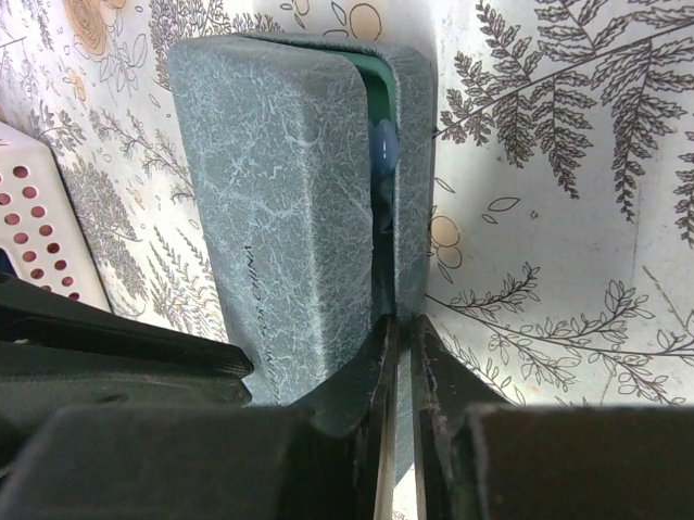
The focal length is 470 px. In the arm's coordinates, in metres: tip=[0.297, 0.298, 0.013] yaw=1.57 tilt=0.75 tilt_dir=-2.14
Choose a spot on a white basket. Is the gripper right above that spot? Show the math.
White basket: pixel (9, 212)
Where the gripper would land: (422, 311)
Error right in the picture ~ -0.320 m
Error up in the picture ~ -0.028 m (as if seen from straight overhead; perspective puts the point's pixel above the landing spot)
Picture right, in the arm's axes = (cos(yaw), sin(yaw)) = (cos(1.57), sin(1.57)) = (0.001, 1.000)
Picture up, in the arm's axes = (-sin(yaw), cos(yaw)) = (-1.000, 0.001)
Move = error right * picture right + error up * picture up = -0.320 * (0.001, 1.000) + (-0.028) * (-1.000, 0.001) = (0.028, -0.320) m
Goal = tip + move = (0.297, 0.298) + (0.028, -0.320) = (0.325, -0.022) m
Distance to move = sqrt(0.028**2 + (-0.320)**2) = 0.321 m
Lined up (within 0.02 m)? 0.321 >= 0.02, so no
